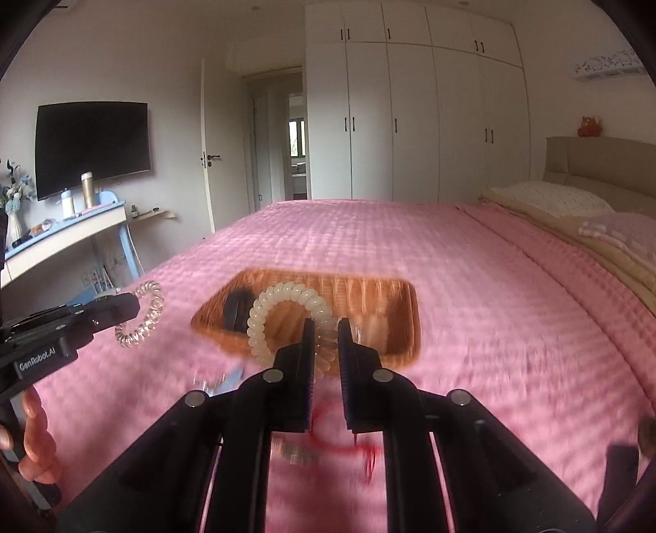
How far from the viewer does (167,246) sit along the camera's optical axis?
1784 mm

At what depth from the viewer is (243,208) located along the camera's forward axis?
9.385 feet

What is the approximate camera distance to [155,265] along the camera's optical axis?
5.438 feet

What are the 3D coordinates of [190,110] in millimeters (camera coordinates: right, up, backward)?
(-1228, 1408, -1716)

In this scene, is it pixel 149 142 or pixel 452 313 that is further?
pixel 149 142

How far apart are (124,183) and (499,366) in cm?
208.1

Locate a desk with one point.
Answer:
(61, 238)

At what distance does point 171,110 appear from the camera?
1519 mm

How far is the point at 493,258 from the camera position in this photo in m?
0.614

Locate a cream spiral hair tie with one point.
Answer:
(283,297)

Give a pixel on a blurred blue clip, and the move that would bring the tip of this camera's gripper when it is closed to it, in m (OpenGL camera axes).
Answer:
(233,375), offset (-0.120, -0.102, -0.158)

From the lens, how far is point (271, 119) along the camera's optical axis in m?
3.431

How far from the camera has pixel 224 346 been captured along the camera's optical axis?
31.2 centimetres

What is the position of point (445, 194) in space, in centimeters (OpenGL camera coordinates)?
(102.8, 63.0, -196.7)

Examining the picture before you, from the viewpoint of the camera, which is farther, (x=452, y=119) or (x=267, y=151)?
(x=267, y=151)

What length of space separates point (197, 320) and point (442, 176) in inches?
84.85

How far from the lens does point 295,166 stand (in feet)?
14.389

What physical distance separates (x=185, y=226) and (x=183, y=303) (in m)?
1.842

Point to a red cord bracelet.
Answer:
[340, 445]

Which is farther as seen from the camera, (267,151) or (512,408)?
(267,151)

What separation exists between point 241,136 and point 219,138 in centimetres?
51.3
